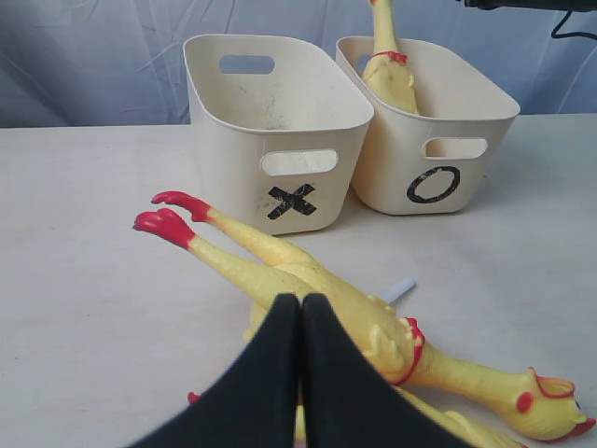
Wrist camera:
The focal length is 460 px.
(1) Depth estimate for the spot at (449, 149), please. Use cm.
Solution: 55.9 cm
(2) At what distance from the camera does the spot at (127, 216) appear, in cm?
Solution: 51.7 cm
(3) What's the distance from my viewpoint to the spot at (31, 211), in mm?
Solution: 502 mm
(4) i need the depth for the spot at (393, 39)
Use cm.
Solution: 64.9 cm
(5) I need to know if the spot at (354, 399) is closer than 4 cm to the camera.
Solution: no
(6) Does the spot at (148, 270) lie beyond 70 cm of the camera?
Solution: no
